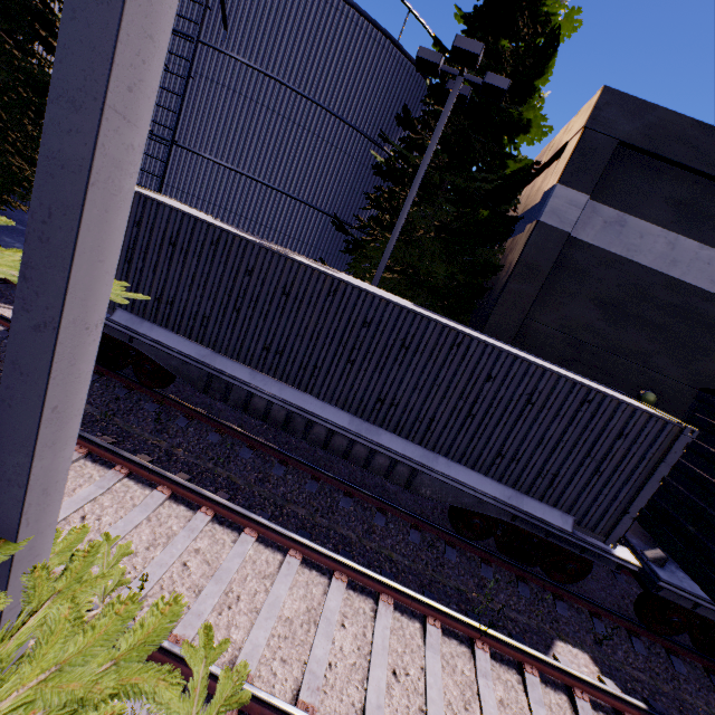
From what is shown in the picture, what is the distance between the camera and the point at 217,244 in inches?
275

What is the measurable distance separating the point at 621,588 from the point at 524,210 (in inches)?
466

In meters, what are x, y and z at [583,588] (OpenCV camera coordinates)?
(4.95, 5.05, 7.83)

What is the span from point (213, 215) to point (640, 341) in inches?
562

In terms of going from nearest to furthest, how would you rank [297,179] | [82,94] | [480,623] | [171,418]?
[82,94] < [480,623] < [171,418] < [297,179]

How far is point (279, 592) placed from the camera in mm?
4902

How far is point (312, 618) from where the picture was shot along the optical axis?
15.8 feet

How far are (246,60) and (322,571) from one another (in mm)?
14417

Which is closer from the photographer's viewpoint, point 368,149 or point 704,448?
point 704,448

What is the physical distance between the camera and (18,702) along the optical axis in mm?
894

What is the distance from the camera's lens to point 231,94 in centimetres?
1167

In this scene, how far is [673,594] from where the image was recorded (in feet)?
21.7

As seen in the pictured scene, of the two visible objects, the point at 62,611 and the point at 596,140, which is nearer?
the point at 62,611

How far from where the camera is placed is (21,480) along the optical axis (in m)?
1.29

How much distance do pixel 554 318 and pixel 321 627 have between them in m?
9.85

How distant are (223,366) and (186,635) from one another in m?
4.48

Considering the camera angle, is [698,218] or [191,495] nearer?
[191,495]

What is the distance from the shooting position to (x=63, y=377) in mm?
1241

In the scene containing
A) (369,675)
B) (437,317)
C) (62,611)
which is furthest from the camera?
(437,317)

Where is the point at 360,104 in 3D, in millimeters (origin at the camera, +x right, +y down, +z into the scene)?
(100, -9080, 12828)

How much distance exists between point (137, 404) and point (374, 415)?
508 centimetres

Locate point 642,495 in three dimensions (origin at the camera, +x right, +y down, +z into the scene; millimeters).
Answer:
(5199, 2513, 6512)

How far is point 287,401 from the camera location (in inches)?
281
